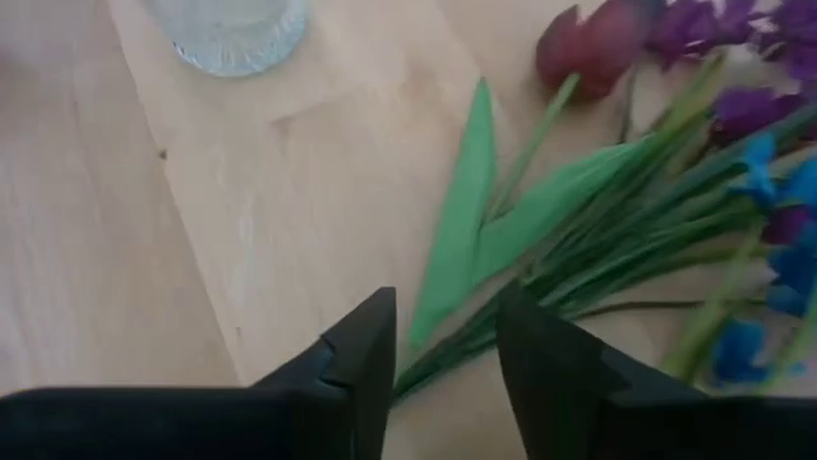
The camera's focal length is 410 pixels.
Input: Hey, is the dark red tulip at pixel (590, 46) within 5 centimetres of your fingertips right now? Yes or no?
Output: no
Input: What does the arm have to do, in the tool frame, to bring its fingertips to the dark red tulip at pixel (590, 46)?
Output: right 5.6 centimetres, up 6.7 centimetres, forward 7.0 centimetres
